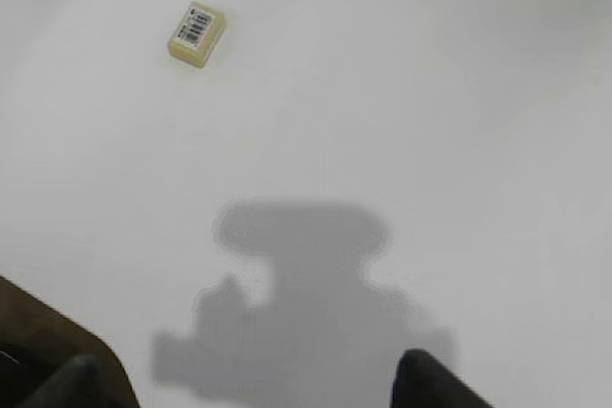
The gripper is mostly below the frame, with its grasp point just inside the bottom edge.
Input: Relative to the claw's center line in the wrist camera, how far up or down is the eraser at (198, 33)?
a: 5 centimetres down
b: 5 centimetres up
Output: b: 5 centimetres up
Input: camera to the eraser at (198, 33) distance pls
a: 35 centimetres
b: 17 centimetres
Output: a: 35 centimetres
Input: Quick one: is the eraser at (198, 33) leftward of the tool tip?
a: Yes
b: No
Output: a: Yes
